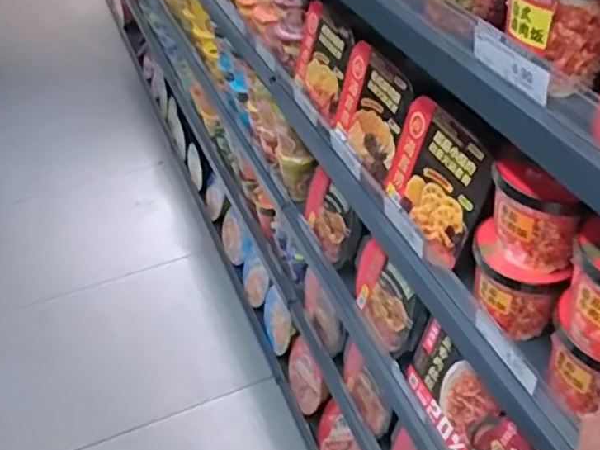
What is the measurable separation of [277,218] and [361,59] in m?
0.772

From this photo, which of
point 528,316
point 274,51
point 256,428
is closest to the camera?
point 528,316

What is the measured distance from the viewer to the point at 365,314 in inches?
45.17

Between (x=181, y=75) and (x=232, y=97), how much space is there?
0.954 meters

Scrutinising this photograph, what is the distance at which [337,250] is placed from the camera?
123.2 centimetres

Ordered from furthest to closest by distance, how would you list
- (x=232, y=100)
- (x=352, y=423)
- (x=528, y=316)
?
(x=232, y=100) > (x=352, y=423) > (x=528, y=316)

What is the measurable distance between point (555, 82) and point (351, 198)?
0.652 m

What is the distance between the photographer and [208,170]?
7.908 feet

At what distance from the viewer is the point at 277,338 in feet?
6.097

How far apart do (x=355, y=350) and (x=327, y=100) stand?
0.590 m

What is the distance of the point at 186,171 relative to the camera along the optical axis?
8.589ft

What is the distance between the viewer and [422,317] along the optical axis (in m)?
1.005

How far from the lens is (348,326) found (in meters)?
1.357

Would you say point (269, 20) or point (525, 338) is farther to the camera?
point (269, 20)

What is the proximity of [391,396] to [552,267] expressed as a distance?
65.3 centimetres

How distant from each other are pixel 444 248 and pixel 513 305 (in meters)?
0.130

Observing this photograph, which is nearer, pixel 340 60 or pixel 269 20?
pixel 340 60

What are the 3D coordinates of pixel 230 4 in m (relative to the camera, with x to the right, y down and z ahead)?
(-0.161, -0.511, 1.480)

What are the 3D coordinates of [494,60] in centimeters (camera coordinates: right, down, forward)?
(17.2, -14.5, 55.6)

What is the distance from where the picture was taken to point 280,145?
139.2 centimetres

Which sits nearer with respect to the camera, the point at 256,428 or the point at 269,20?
the point at 269,20

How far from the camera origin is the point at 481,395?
87.2 cm

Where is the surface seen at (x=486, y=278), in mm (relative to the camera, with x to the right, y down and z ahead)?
(206, 59, 707)
